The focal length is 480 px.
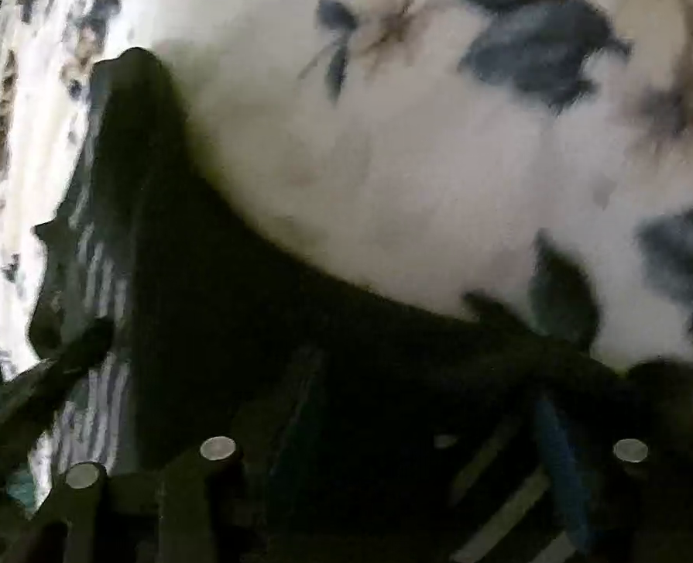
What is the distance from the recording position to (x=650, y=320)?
0.264ft

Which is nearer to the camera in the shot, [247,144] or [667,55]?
[667,55]

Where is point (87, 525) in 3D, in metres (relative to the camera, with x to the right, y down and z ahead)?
(-0.043, 0.040, 0.062)

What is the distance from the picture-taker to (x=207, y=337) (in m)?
0.138

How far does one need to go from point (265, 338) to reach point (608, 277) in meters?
0.091

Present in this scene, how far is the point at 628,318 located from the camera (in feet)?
0.274

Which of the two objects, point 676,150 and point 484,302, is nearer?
point 676,150

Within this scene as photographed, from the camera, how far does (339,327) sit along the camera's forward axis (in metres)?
0.123

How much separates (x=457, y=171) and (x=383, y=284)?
0.035m

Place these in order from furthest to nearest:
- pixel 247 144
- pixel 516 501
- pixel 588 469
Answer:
pixel 247 144 > pixel 516 501 > pixel 588 469

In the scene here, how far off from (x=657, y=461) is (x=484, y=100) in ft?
0.278

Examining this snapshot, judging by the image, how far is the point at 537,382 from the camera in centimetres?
9.5

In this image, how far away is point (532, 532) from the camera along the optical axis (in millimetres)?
97

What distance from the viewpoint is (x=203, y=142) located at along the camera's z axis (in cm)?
17.3

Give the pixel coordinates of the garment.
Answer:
(181, 249)

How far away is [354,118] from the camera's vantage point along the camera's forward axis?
126 mm

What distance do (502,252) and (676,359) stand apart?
45mm

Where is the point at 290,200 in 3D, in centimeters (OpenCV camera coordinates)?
(-1.7, -2.4, 14.3)
